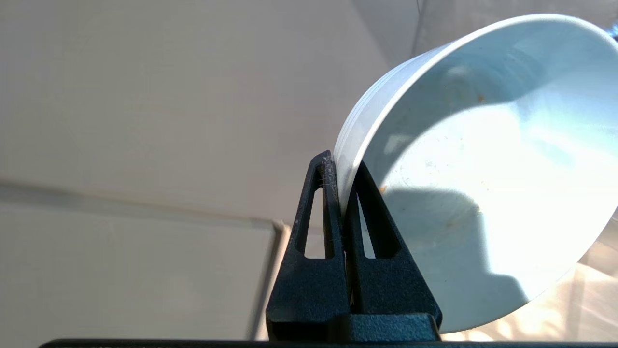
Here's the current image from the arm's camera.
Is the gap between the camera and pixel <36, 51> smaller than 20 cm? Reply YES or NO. YES
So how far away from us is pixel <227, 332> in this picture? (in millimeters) 275 mm
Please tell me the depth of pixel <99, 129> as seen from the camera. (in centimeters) 15.6 cm
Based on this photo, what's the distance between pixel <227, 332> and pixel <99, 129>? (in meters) 0.202 m
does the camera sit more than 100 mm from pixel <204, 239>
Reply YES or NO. YES
